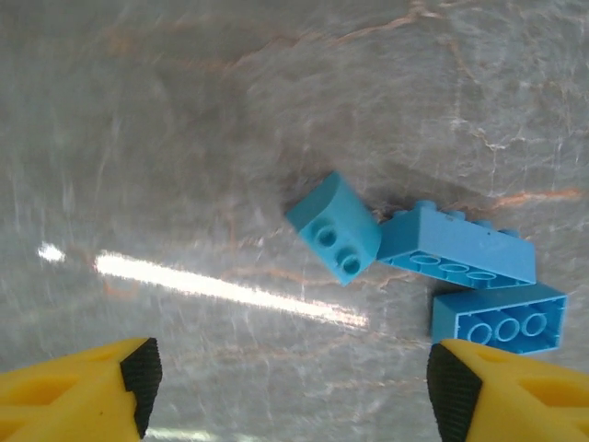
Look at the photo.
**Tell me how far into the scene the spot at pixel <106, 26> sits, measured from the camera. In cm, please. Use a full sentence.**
From the viewpoint of this photo, the spot at pixel <106, 26> is 13.3 centimeters away.

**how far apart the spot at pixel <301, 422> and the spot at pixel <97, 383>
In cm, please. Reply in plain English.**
Straight-line distance, the spot at pixel <301, 422> to the spot at pixel <97, 383>: 16.0 centimeters.

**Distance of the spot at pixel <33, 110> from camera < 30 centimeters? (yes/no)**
Yes.

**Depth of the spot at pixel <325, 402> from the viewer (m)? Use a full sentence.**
The estimated depth of the spot at pixel <325, 402> from the camera is 0.197 meters.

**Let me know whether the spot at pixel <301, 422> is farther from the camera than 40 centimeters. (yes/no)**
No.

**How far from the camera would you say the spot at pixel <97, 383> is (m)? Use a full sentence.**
The distance between the lens and the spot at pixel <97, 383> is 0.066 meters.

